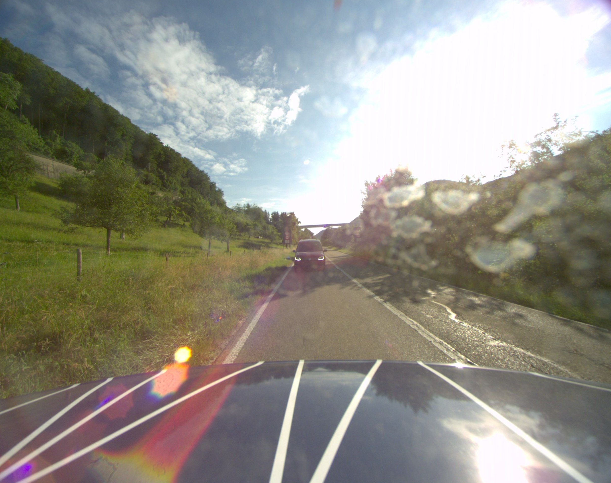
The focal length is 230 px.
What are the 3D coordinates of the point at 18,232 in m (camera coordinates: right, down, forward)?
(-16.83, -0.53, 13.21)

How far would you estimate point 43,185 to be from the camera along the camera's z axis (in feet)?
146

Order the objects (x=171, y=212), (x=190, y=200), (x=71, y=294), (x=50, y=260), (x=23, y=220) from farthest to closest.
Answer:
(x=190, y=200), (x=171, y=212), (x=23, y=220), (x=50, y=260), (x=71, y=294)

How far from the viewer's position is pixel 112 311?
13.6 ft

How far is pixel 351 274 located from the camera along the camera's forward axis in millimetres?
12023

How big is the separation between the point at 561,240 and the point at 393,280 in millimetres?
4953

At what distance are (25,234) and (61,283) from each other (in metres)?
13.8

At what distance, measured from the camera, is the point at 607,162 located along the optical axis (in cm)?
551

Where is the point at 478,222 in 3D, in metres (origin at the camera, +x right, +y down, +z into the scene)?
(9.49, -1.00, 12.77)

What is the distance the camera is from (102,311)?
4.55 meters

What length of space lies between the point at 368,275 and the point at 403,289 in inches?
133

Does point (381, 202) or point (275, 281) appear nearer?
point (275, 281)

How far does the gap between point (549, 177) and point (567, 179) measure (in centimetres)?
100

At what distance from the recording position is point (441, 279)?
9260 mm

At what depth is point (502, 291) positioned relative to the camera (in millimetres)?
7041

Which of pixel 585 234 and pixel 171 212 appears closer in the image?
pixel 585 234

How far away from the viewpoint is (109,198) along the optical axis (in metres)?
11.7

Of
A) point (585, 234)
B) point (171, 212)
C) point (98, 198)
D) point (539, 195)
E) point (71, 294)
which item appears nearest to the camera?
point (71, 294)

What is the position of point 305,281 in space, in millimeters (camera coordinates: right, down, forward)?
(-3, 1739, 9775)

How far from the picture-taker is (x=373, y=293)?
742cm

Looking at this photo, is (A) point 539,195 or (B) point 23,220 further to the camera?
(B) point 23,220

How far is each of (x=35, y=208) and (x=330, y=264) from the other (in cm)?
3528

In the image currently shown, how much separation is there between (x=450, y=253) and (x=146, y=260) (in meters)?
17.6
